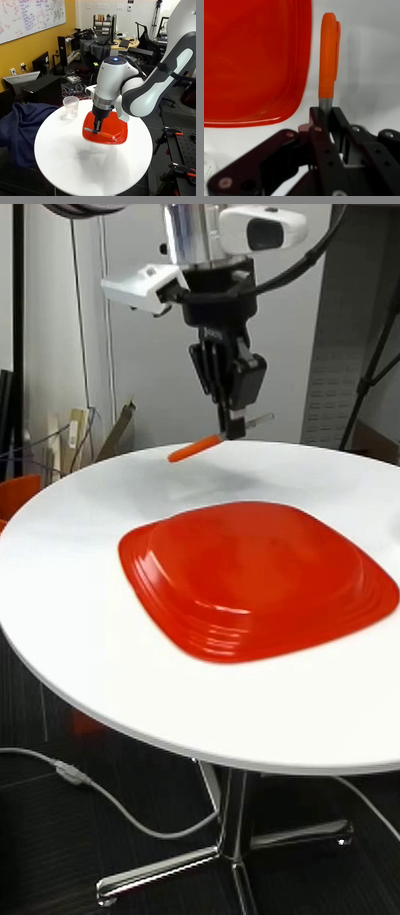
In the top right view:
(1) the pen near (327, 54), width
Solution: 1.4 centimetres
(2) The length of the pen near (327, 54) is what?
a) 7.9 centimetres
b) 4.2 centimetres
Solution: a
